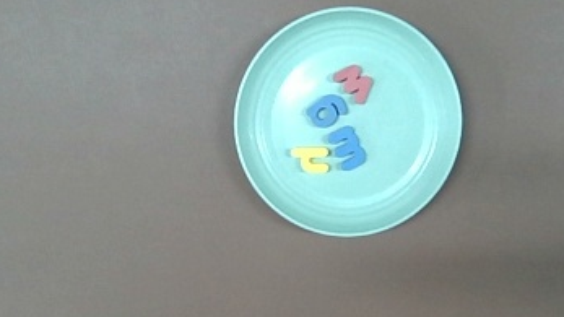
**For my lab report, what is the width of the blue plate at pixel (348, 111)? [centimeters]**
19.9

